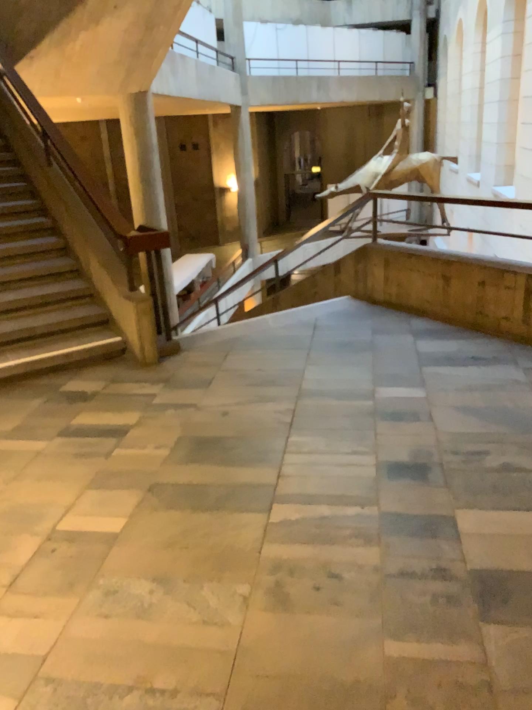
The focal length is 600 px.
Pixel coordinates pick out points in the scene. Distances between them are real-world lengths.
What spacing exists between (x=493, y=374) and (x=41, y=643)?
9.51 ft

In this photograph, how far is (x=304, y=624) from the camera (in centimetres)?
195

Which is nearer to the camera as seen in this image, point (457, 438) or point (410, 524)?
point (410, 524)

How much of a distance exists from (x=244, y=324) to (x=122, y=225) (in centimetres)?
128

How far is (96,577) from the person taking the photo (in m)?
2.23

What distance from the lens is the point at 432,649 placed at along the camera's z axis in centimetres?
182

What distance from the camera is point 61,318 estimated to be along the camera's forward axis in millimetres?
4605

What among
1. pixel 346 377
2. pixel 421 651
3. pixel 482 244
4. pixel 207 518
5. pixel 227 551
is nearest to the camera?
pixel 421 651

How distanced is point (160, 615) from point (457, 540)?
113cm

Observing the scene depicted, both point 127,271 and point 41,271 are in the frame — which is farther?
point 41,271

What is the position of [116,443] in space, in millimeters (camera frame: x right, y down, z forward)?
(-802, 521, 3215)

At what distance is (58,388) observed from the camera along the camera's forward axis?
3.98m

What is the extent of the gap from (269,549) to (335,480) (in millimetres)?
552

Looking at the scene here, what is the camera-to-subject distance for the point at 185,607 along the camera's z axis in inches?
81.0

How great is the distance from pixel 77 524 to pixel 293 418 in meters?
1.31

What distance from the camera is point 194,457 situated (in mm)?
3025

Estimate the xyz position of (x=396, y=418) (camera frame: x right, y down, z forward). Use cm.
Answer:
(72, 39, 326)

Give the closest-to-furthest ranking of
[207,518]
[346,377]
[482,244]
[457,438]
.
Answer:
[207,518], [457,438], [346,377], [482,244]

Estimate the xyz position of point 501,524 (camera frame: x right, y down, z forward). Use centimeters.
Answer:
(93, 70, 234)

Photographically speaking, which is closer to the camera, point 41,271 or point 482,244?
point 482,244

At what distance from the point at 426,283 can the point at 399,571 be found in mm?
3156

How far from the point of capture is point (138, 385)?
3.97 meters

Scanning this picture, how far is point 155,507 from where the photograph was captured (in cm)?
263
